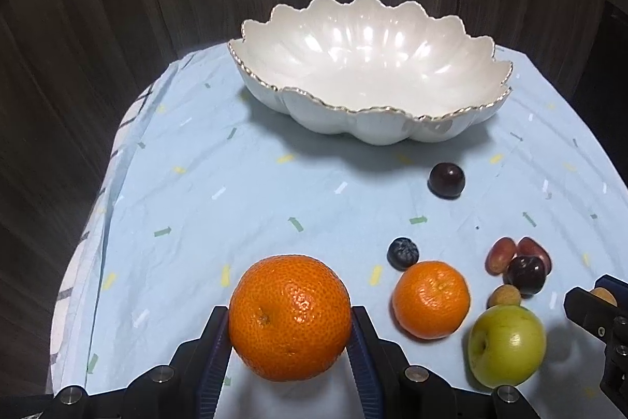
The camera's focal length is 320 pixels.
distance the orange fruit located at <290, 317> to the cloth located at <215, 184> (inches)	7
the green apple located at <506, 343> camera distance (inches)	5
